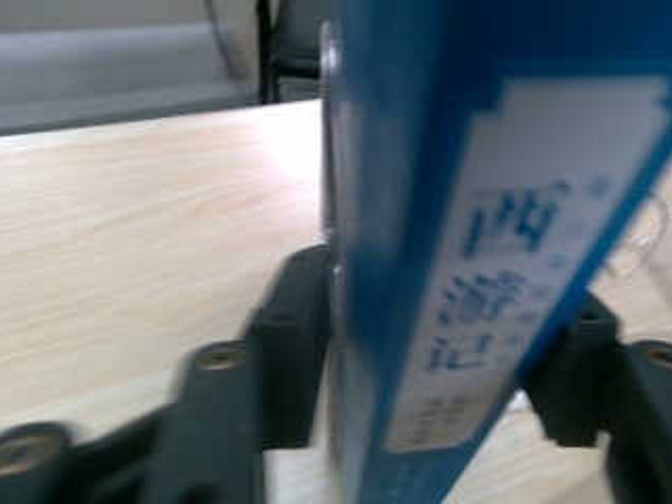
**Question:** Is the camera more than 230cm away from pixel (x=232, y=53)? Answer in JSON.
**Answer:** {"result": false}

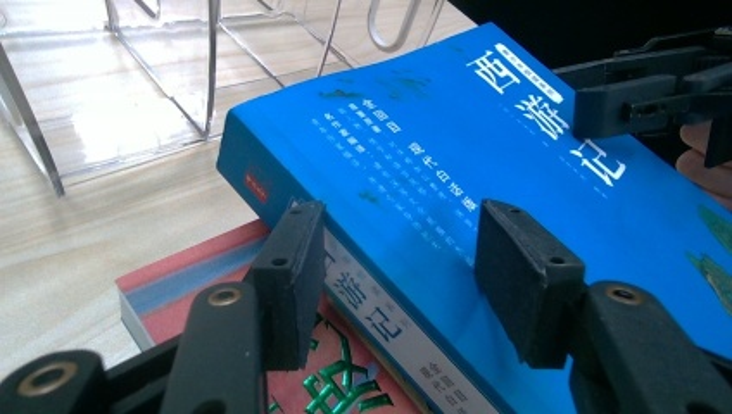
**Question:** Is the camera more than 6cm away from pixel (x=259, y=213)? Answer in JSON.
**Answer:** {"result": true}

